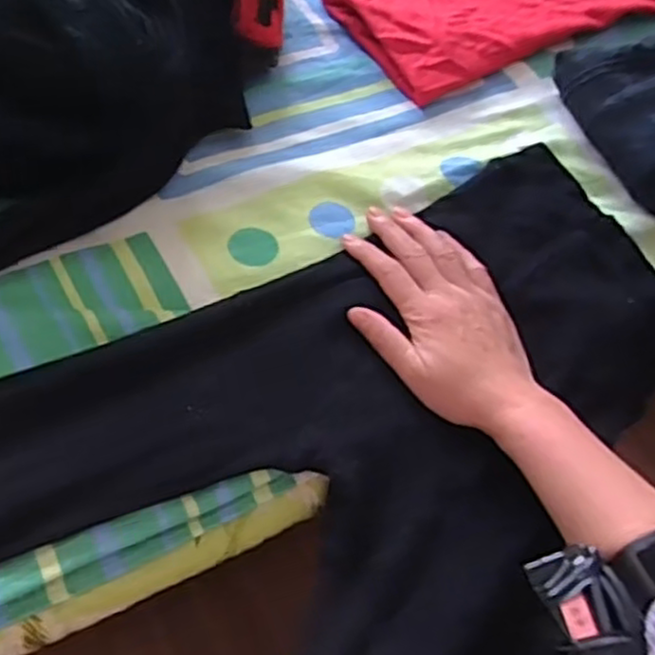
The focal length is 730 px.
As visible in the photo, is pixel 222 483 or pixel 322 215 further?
pixel 322 215

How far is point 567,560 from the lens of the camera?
407 millimetres

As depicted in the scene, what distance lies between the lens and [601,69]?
0.564 m

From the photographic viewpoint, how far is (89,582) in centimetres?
41.7

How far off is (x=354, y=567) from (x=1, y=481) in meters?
0.206

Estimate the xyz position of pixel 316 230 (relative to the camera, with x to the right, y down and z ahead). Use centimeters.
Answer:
(-0.9, -7.1, 52.6)

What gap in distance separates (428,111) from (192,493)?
356 mm

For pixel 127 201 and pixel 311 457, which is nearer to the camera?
pixel 311 457

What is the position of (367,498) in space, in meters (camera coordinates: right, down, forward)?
(0.023, 0.101, 0.453)

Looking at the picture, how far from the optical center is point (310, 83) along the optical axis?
59.2cm

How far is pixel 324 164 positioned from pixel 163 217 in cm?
13.2

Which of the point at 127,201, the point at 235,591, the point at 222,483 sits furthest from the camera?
the point at 235,591

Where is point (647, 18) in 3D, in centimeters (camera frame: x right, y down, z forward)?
(30.0, -29.0, 67.6)

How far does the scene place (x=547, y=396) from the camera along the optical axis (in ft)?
1.572

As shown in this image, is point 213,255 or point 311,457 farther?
point 213,255

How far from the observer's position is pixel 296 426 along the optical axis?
447mm

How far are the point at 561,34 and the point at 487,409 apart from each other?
14.48 inches

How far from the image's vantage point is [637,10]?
67.4 centimetres

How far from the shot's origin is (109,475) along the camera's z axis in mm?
409

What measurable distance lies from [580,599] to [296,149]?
0.353m

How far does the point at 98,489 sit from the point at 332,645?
0.512 ft

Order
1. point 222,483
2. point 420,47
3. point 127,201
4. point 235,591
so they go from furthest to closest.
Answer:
1. point 235,591
2. point 420,47
3. point 127,201
4. point 222,483

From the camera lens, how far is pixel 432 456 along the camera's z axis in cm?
46.8
